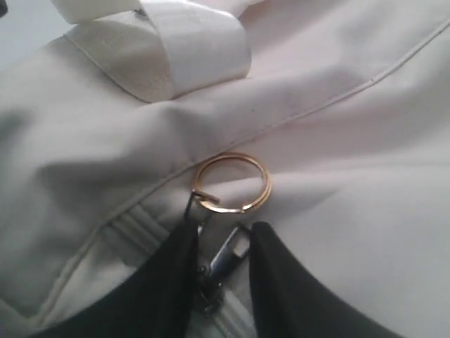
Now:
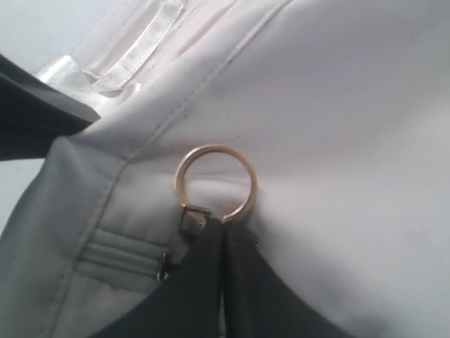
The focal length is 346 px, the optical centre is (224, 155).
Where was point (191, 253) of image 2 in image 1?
on the gripper
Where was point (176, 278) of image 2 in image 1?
on the gripper
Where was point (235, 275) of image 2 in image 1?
on the gripper
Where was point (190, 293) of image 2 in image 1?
on the gripper
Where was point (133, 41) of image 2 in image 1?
out of view
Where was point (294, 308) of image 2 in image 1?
on the gripper
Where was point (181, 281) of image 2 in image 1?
on the gripper
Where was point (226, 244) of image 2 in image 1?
on the gripper
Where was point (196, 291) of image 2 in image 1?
on the gripper
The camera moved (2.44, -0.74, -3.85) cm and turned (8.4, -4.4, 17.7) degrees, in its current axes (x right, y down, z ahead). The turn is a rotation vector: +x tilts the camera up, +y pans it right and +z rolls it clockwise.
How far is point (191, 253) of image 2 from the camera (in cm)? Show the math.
In image 1: it moves with the camera, so can't triangulate
Depth by eye ≈ 9.2 cm
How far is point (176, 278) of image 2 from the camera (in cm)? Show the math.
In image 1: it moves with the camera, so can't triangulate
Depth by eye ≈ 8.0 cm
